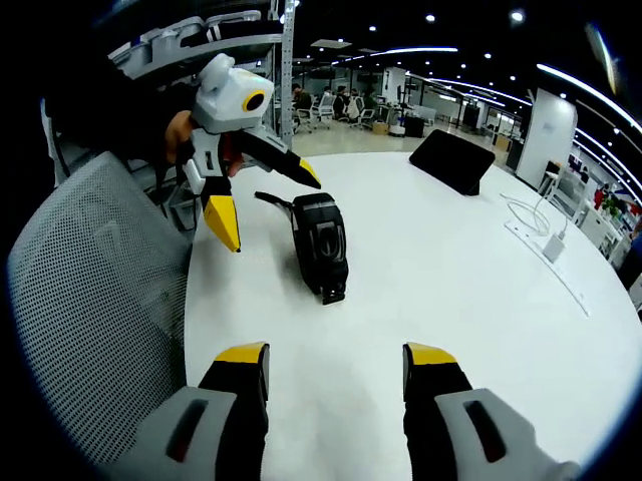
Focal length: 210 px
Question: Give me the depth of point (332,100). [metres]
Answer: 4.110 m.

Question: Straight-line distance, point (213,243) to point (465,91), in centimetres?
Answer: 746.7 cm.

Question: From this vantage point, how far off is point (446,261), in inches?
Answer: 10.3 in.

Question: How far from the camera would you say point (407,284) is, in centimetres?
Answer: 23.2 cm.

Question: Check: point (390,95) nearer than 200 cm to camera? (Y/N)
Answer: N.

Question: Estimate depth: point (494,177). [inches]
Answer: 23.1 in.

